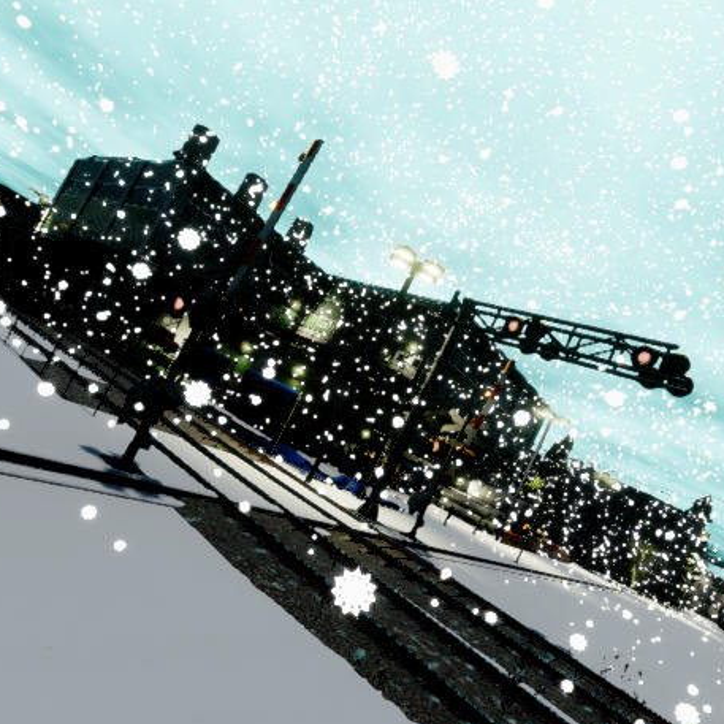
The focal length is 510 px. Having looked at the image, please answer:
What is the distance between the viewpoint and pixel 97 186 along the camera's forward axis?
49.4 meters

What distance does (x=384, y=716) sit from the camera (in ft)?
19.2

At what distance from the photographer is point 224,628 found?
6202 mm

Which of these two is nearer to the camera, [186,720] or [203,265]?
[186,720]

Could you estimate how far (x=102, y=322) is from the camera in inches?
1451

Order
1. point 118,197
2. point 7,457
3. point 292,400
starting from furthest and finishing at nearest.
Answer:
point 118,197 → point 292,400 → point 7,457

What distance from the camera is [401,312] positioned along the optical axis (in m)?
43.3

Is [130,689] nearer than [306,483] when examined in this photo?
Yes

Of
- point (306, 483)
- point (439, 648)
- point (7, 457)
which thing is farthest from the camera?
point (306, 483)

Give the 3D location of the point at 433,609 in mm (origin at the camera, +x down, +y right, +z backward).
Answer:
(5684, 1655, -11229)

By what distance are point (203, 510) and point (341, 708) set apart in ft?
18.1

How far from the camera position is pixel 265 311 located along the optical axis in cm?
4668

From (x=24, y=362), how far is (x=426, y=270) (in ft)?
48.5

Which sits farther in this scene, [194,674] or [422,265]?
[422,265]

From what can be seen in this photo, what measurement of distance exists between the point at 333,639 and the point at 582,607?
22.1 m

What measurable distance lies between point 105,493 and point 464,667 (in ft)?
22.8

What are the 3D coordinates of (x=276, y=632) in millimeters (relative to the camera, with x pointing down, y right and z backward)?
(3696, -1150, -6727)

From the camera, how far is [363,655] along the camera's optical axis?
712cm

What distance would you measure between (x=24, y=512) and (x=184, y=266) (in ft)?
118

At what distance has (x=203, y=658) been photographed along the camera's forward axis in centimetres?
537

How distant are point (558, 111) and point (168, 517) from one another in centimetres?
912

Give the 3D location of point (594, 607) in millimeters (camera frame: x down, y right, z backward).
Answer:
(13606, 12917, -26711)

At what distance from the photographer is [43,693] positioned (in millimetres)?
3937
